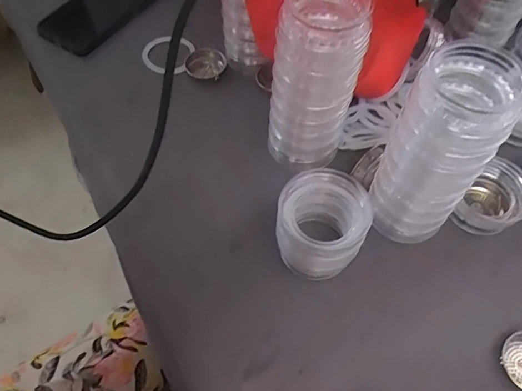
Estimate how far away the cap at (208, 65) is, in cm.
48.7
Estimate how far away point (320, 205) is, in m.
0.324
